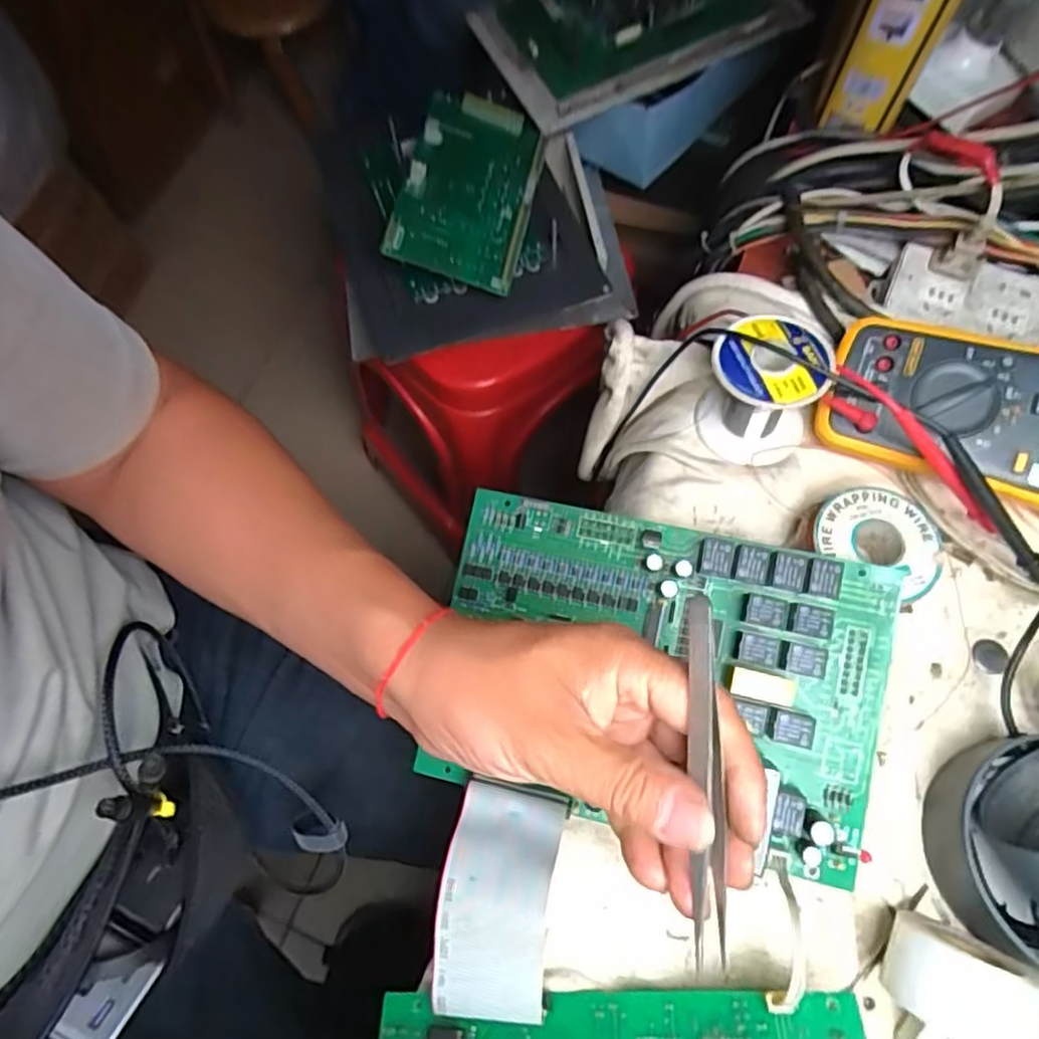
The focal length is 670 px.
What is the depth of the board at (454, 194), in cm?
63.2
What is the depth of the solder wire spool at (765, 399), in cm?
39.3
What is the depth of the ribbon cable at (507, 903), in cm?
31.1
